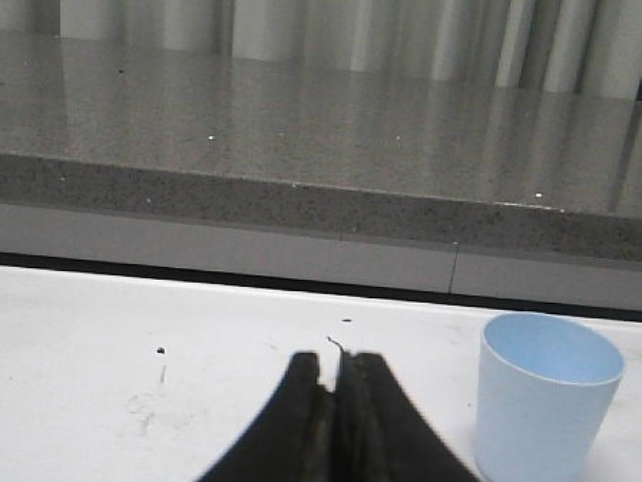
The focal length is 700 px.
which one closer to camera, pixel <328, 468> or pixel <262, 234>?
pixel <328, 468>
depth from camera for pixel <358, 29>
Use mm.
1037
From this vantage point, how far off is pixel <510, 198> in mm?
575
